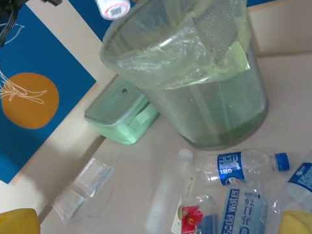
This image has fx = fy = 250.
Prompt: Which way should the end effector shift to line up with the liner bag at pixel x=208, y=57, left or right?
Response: Right.

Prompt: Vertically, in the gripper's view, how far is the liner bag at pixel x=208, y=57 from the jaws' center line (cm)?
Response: 0.4 cm up.

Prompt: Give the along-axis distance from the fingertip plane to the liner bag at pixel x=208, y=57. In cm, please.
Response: Around 30.4 cm.

